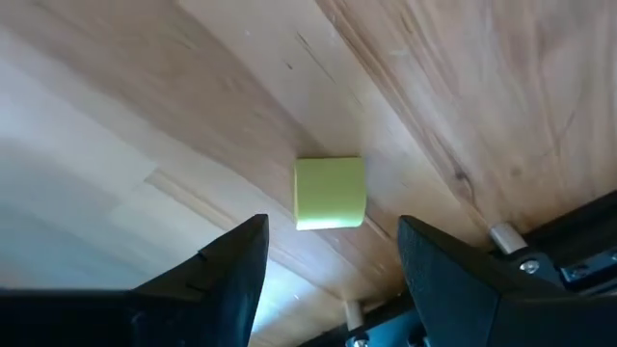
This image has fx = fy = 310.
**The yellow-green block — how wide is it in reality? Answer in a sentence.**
A grasp on the yellow-green block requires a jaw opening of about 3.0 centimetres.

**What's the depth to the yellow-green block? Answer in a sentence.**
The yellow-green block has a depth from the camera of 13.4 centimetres.

